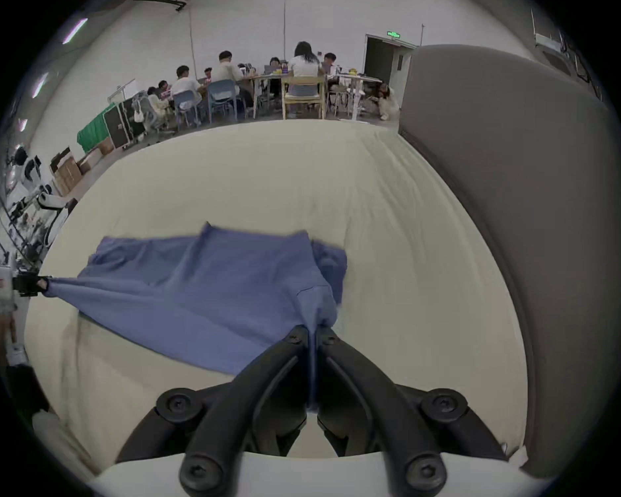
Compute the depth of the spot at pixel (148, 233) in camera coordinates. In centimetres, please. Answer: 33.7 cm
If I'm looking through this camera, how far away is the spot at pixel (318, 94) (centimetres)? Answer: 192.2 cm
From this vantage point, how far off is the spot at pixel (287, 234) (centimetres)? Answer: 33.5 cm
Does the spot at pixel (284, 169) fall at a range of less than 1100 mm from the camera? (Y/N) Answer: Y
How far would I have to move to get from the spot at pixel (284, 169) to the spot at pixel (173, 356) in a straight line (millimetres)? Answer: 485 mm
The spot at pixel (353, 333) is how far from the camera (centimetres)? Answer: 23.4 cm
